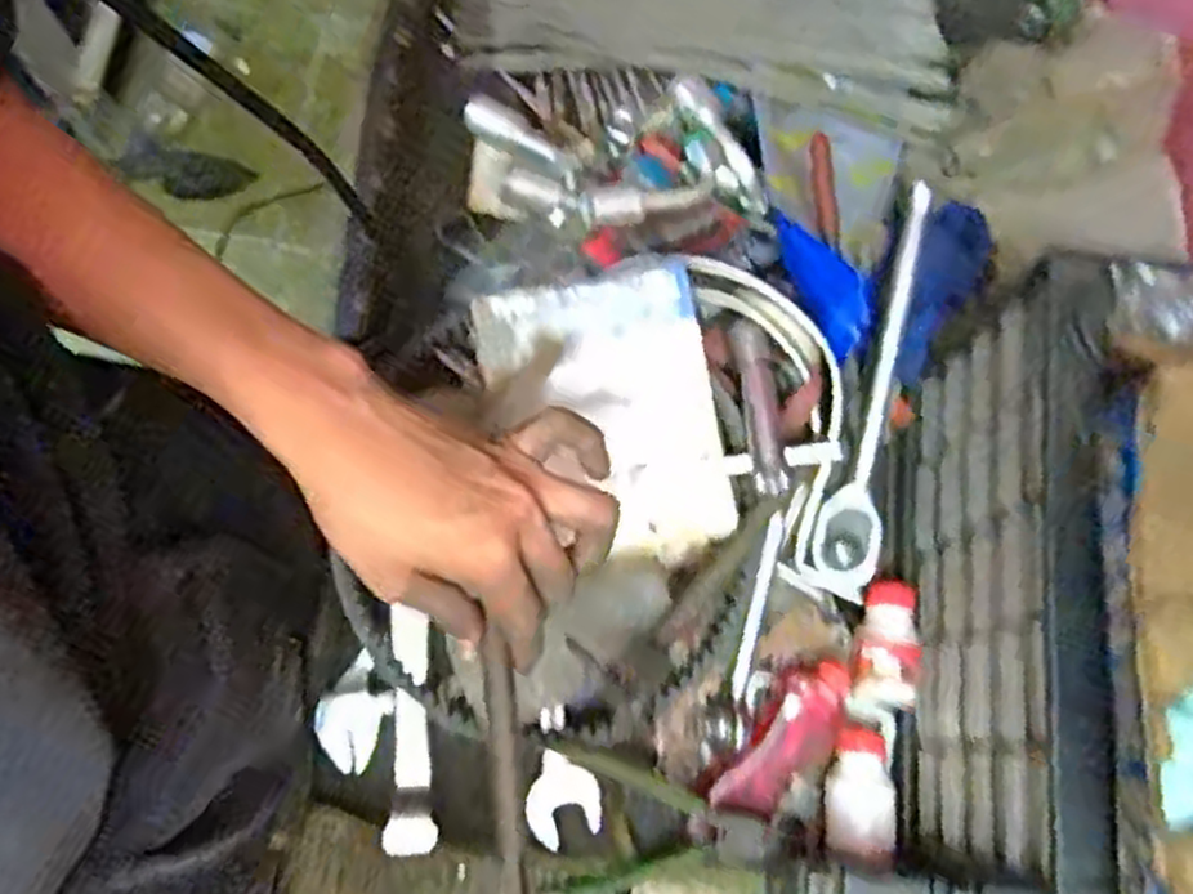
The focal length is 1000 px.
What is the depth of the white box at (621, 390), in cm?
57.3
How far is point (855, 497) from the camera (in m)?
0.607
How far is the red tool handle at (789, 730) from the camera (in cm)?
60.5
